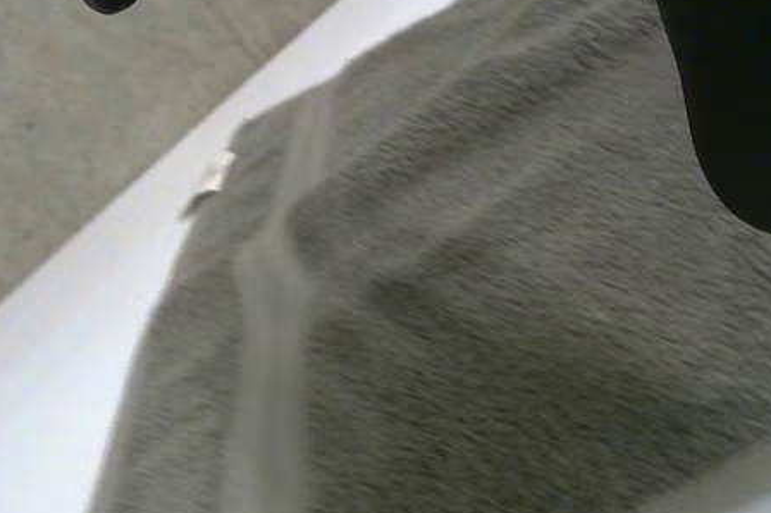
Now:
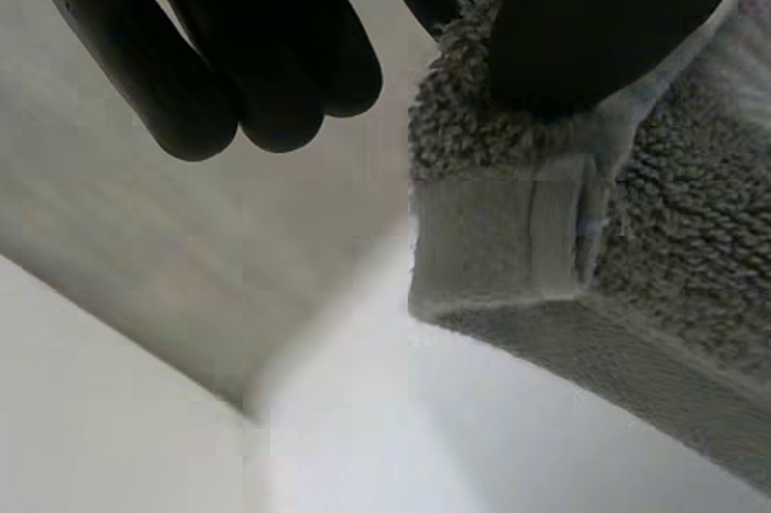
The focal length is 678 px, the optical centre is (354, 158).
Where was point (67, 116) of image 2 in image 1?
out of view
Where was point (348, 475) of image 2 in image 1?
out of view
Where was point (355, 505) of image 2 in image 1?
out of view
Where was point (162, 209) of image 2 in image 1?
out of view
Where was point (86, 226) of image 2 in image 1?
out of view
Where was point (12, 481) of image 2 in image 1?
out of view
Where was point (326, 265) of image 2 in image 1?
out of view
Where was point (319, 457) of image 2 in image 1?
out of view
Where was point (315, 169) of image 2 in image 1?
out of view
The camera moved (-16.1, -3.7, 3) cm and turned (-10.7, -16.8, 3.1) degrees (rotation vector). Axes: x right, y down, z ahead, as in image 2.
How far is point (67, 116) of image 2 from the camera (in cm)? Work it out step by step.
Same point in image 1: out of view, so can't triangulate
Estimated depth ≈ 54.1 cm
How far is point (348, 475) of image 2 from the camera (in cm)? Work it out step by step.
Same point in image 1: out of view, so can't triangulate
Estimated depth ≈ 45.0 cm
